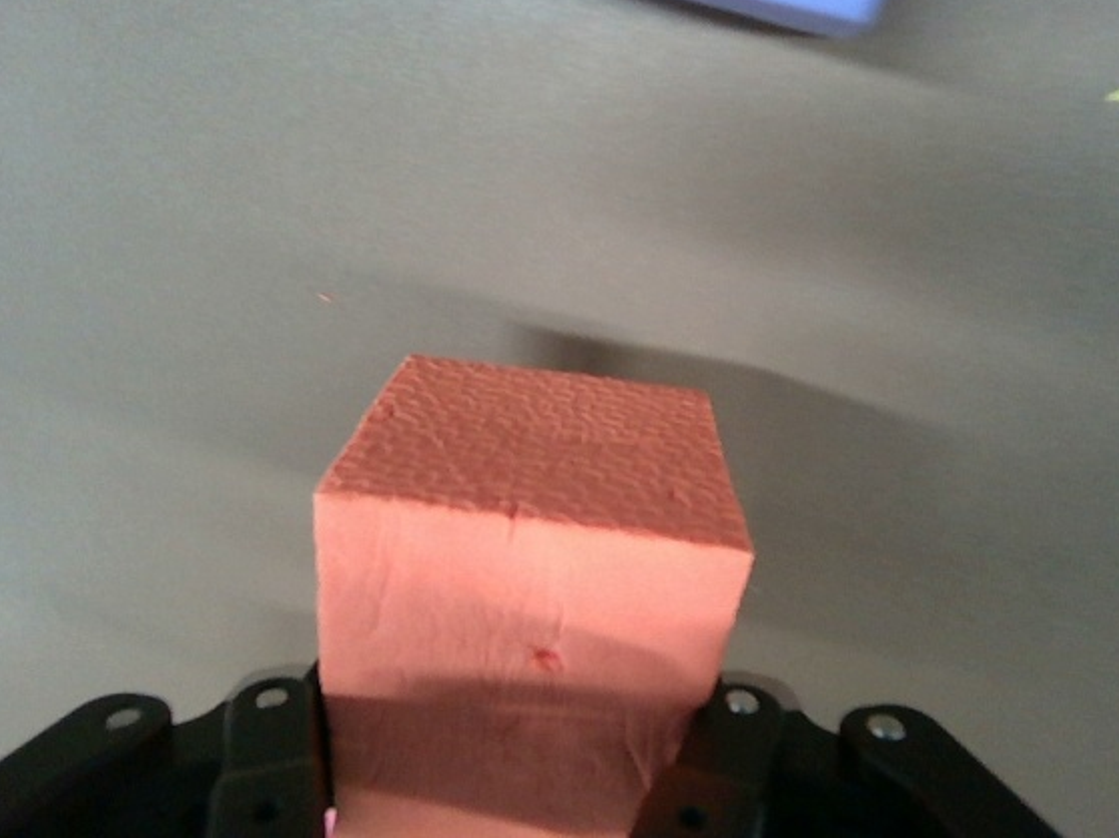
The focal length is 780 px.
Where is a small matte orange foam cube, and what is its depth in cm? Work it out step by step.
Pixel: (536, 548)
Endpoints: (319, 597), (740, 597)
Size in pixels = 740 - 319 = 421 px
Real size ≈ 5.9 cm
Depth = focal length × real size / size in pixels = 780 × 5.9 / 421 = 10.9 cm
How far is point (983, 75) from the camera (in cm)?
15.2
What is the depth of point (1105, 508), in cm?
17.6
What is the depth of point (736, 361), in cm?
18.5
